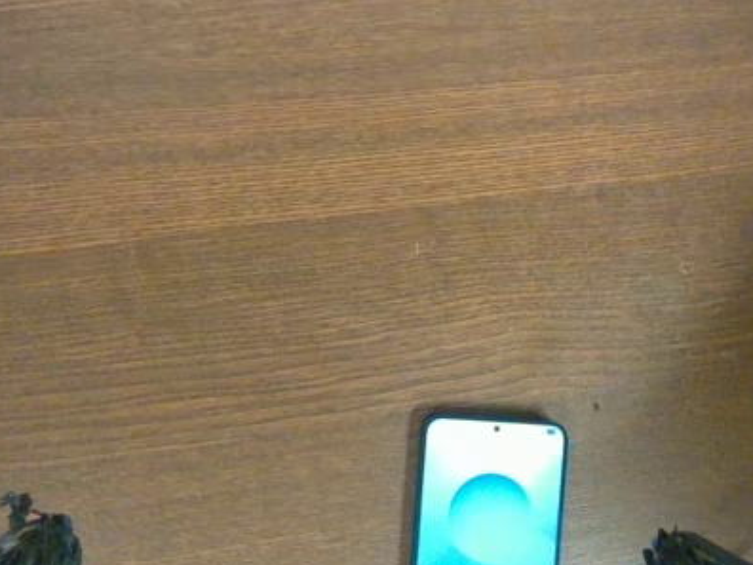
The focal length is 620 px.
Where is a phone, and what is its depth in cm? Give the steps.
Location: (491, 484)
Endpoints: (415, 547), (557, 557)
Apparent span = √((557 - 415)² + (557 - 547)²) = 142 px
True span ≈ 7.5 cm
Depth = focal length × true span / apparent span = 620 × 7.5 / 142 = 32.7 cm
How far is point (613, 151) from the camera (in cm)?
34.1
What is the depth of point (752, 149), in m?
0.351
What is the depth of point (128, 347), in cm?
30.7
